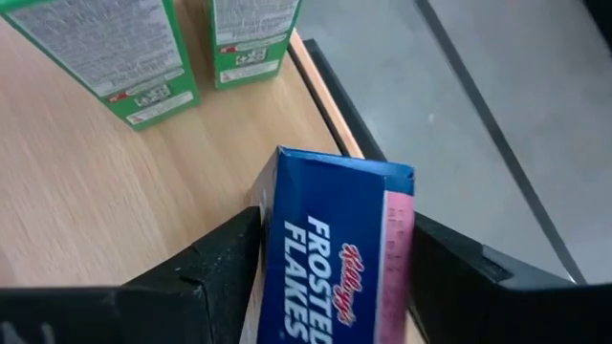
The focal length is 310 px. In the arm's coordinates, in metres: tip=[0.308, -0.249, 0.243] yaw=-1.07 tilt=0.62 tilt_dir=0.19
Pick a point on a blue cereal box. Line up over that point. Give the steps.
Blue cereal box: pixel (335, 200)
Going straight down, the gripper lands at: (334, 222)
Gap right in the image ≈ -0.008 m
Gap up in the image ≈ 0.004 m
Image right, in the arm's axes = (cos(yaw), sin(yaw)) = (cos(-1.07), sin(-1.07)) = (0.480, -0.877)
Image up, in the arm's axes = (-sin(yaw), cos(yaw)) = (0.877, 0.480)
Move = gap right × image right + gap up × image up = -0.008 × (0.480, -0.877) + 0.004 × (0.877, 0.480) = (0.000, 0.009) m
Target = tip + move = (0.308, -0.249) + (0.000, 0.009) = (0.308, -0.240) m
Distance to move = √(0.000² + 0.009²) = 0.009 m
Lined up before moving (within 0.02 m)? 0.009 < 0.02, so yes
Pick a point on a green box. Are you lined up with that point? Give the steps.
Green box: pixel (253, 23)
Going straight down, the gripper lands at: (334, 222)
Gap right in the image ≈ -0.031 m
Gap up in the image ≈ 0.088 m
Image right, in the arm's axes = (cos(yaw), sin(yaw)) = (cos(-1.07), sin(-1.07)) = (0.480, -0.877)
Image up, in the arm's axes = (-sin(yaw), cos(yaw)) = (0.877, 0.480)
Move = gap right × image right + gap up × image up = -0.031 × (0.480, -0.877) + 0.088 × (0.877, 0.480) = (0.062, 0.069) m
Target = tip + move = (0.308, -0.249) + (0.062, 0.069) = (0.370, -0.180) m
Distance to move = √(0.062² + 0.069²) = 0.093 m
Lined up (within 0.02 m)? 0.093 ≥ 0.02, so no
